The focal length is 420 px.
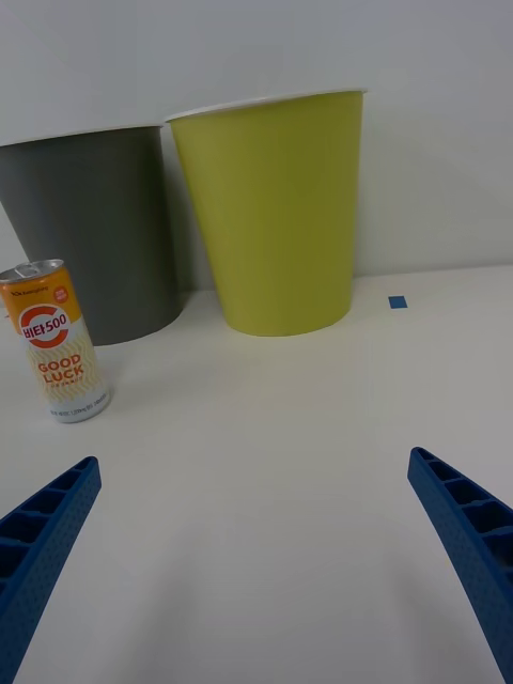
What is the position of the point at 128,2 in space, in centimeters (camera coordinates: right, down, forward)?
(-14.4, -38.7, 47.2)

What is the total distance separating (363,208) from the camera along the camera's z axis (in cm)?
55.8

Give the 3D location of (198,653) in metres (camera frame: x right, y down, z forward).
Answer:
(-0.026, 0.142, 0.190)

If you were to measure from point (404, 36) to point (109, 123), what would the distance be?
36.7 centimetres

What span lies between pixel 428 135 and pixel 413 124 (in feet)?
0.07

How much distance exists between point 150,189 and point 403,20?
0.33 m

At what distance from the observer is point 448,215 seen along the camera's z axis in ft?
1.80

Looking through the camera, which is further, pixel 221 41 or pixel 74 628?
pixel 221 41

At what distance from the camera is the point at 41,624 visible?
0.21 meters

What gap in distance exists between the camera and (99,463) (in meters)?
0.32

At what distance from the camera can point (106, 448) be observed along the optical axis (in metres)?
0.33

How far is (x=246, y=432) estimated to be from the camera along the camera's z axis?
0.33m

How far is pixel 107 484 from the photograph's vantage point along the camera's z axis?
29.5 cm

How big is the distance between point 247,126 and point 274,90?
0.602ft

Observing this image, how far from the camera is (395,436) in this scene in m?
0.30

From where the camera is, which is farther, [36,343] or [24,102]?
[24,102]

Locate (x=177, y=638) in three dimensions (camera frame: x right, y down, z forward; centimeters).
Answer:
(-3.7, 14.1, 19.7)

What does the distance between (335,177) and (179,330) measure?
0.25 meters

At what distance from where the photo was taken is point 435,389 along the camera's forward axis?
0.34 m

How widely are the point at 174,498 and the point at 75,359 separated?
0.486ft

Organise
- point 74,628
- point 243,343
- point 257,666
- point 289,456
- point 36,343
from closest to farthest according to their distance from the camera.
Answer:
point 257,666 → point 74,628 → point 289,456 → point 36,343 → point 243,343

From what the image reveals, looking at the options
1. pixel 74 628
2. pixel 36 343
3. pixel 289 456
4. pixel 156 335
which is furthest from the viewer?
pixel 156 335

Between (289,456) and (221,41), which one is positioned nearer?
(289,456)
